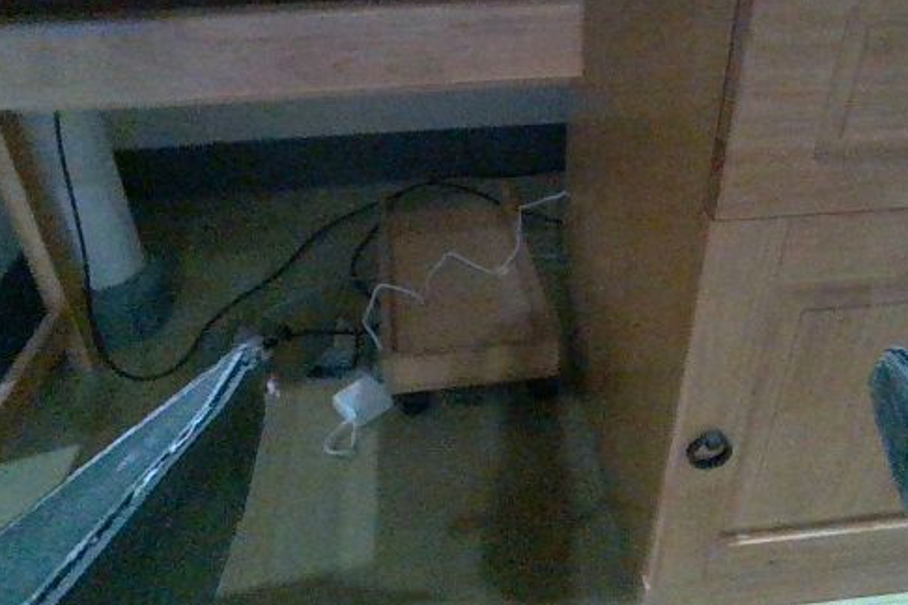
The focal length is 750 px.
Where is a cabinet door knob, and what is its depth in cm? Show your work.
Position in the image: (707, 449)
Edges: (693, 467), (725, 435)
Apparent size = √((725 - 693)² + (467 - 435)²) = 45 px
Actual size ≈ 4.1 cm
Depth = focal length × actual size / apparent size = 750 × 4.1 / 45 = 68.3 cm
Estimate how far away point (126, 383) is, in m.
1.101
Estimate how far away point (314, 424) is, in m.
1.029
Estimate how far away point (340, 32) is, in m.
0.391
